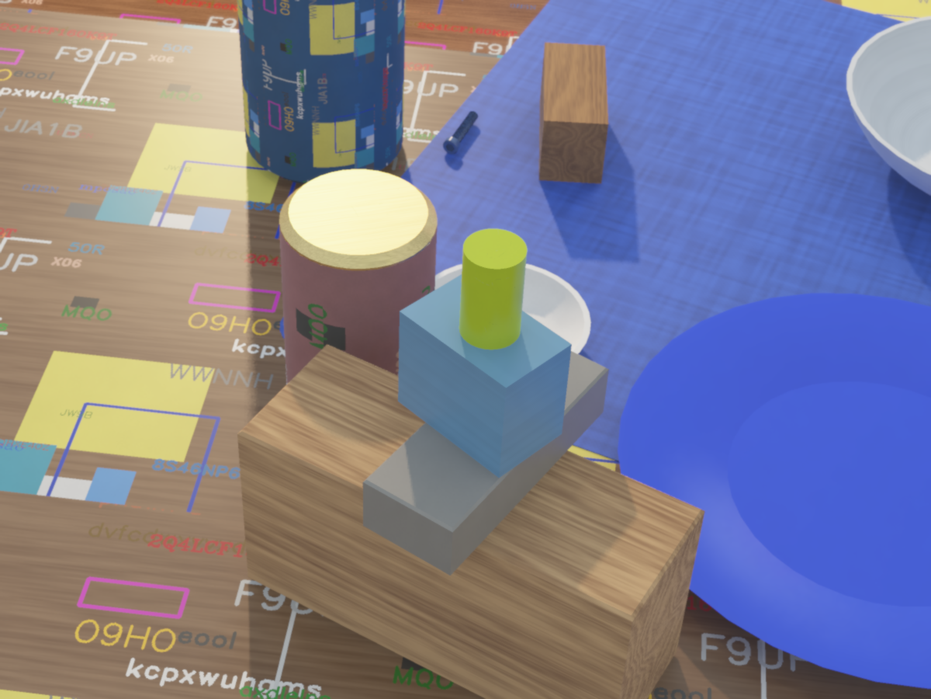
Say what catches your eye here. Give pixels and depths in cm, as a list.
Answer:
- block (482, 384): 57.2 cm

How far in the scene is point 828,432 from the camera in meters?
0.772

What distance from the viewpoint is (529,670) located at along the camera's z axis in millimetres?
631

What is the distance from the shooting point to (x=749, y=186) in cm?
91.9

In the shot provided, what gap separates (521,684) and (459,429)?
11.1 cm

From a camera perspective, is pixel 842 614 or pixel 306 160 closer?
pixel 842 614

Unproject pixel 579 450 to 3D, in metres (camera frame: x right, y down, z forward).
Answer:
(0.053, 0.047, 0.763)

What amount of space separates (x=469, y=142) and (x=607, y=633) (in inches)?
16.29

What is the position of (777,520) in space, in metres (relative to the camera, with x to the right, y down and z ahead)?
(0.138, 0.075, 0.730)

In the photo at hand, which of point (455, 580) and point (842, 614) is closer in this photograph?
point (455, 580)

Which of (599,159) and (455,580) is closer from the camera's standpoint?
(455,580)

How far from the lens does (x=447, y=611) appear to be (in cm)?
63.7

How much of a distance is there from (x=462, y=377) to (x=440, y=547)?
60 mm

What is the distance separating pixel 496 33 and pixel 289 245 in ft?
5.845

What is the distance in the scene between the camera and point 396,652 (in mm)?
672

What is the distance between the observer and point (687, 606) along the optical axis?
698 mm

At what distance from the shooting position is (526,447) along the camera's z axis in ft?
1.955

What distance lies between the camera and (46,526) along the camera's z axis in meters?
0.717
